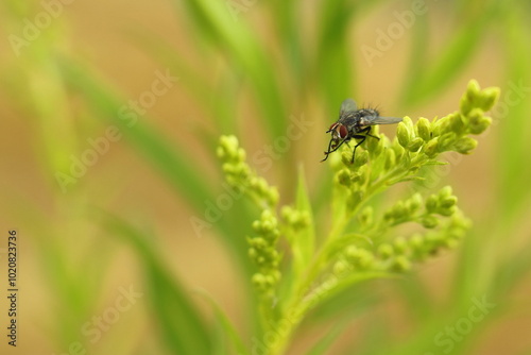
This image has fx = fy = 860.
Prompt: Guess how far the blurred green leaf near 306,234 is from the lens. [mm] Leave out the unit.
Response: 98

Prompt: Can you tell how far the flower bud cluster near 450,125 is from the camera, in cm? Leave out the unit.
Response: 7.9

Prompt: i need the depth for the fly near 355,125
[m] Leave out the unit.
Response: 0.090

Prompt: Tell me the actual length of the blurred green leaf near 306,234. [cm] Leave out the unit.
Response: 1.3

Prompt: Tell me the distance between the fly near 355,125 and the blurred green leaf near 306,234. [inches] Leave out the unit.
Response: 0.6

